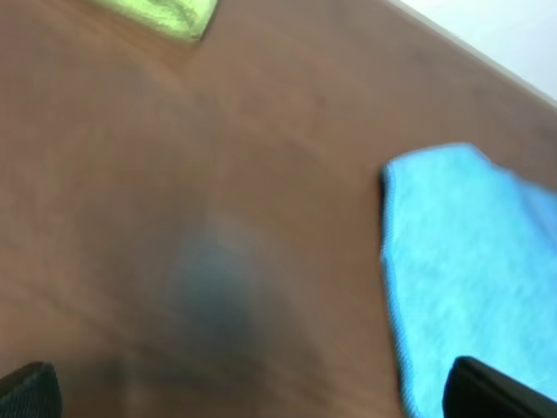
Operator: How far must you still advance to be level with the green cloth at [177, 14]? Report lengths in inches. Number only.
Robot: 10.8
Operator: Operator question: is the green cloth at [177, 14] to the gripper's left in this view? (Y/N)
Robot: Y
